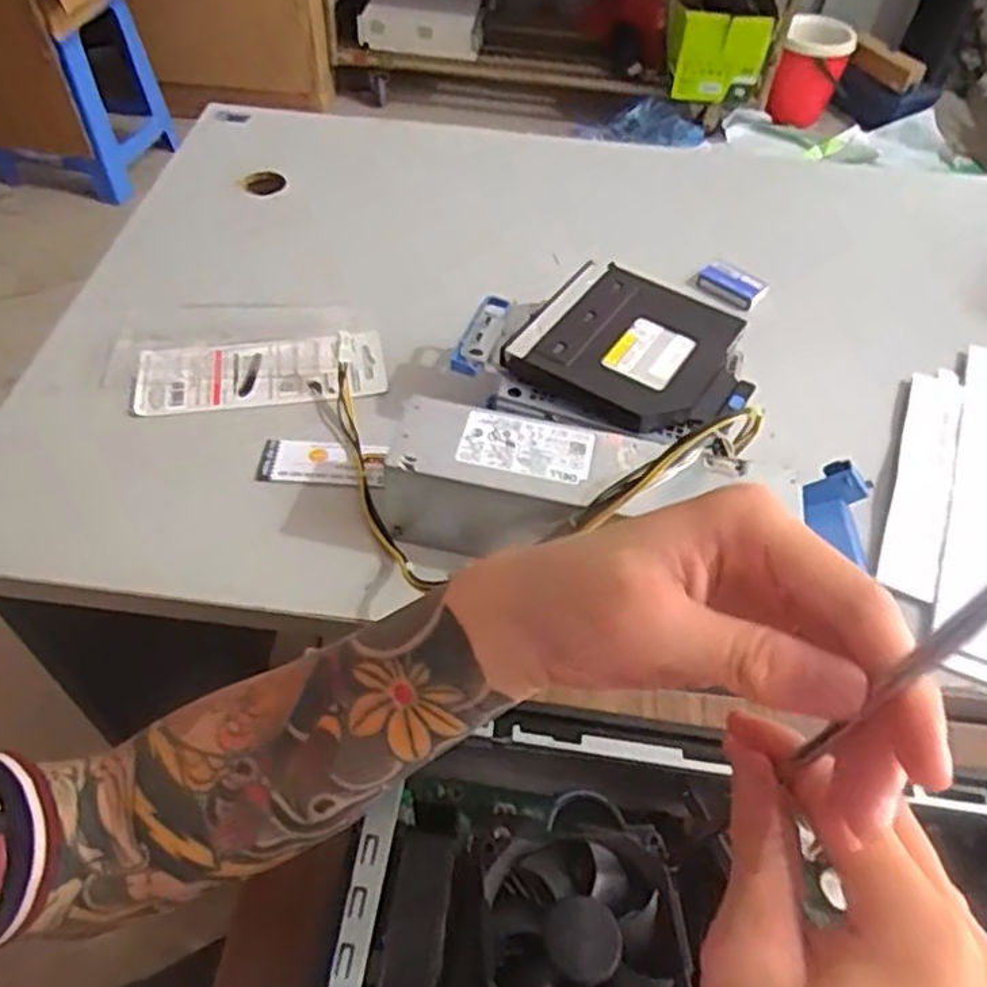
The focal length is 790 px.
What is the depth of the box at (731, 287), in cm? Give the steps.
Opposite edges: (700, 269), (761, 300)
Actual size ≈ 5.8 cm
Apparent size = √((761 - 700)² + (300 - 269)²) = 68 px
Depth = focal length · actual size / apparent size = 790 · 5.8 / 68 = 67.4 cm
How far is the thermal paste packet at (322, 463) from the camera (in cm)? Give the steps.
Opposite edges: (261, 459), (384, 466)
Actual size ≈ 8.5 cm
Apparent size = √((384 - 261)² + (466 - 459)²) = 123 px
Depth = focal length · actual size / apparent size = 790 · 8.5 / 123 = 54.6 cm
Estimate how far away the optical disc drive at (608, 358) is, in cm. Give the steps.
Opposite edges: (536, 311), (730, 393)
Actual size ≈ 14.6 cm
Apparent size = √((730 - 536)² + (393 - 311)²) = 211 px
Depth = focal length · actual size / apparent size = 790 · 14.6 / 211 = 54.7 cm
